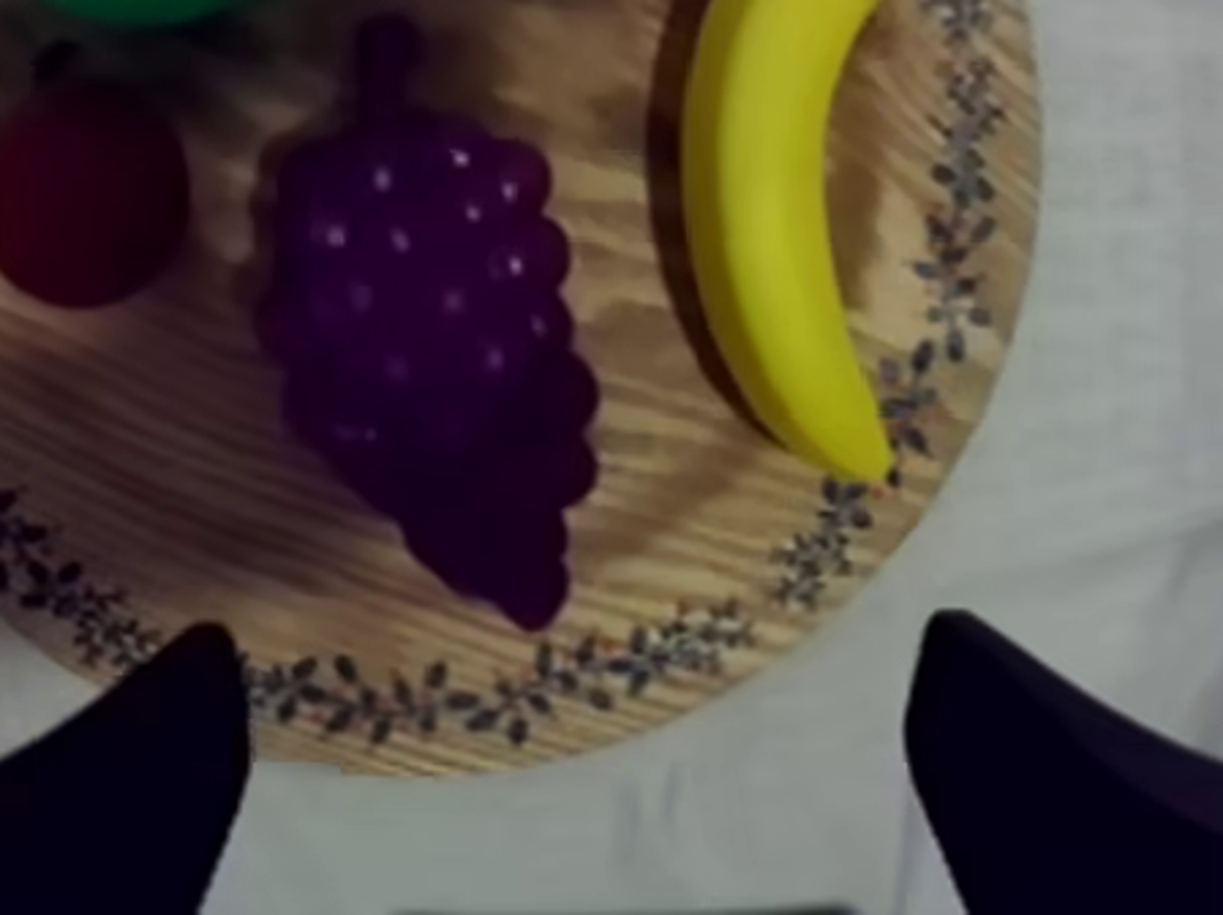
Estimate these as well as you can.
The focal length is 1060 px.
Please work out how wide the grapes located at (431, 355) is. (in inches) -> 2.5 in
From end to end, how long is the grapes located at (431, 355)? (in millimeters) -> 128 mm
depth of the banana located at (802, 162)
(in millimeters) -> 226 mm
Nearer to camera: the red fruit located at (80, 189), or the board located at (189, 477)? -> the red fruit
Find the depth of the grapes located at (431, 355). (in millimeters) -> 207 mm
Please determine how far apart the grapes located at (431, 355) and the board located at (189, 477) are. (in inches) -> 3.5 in
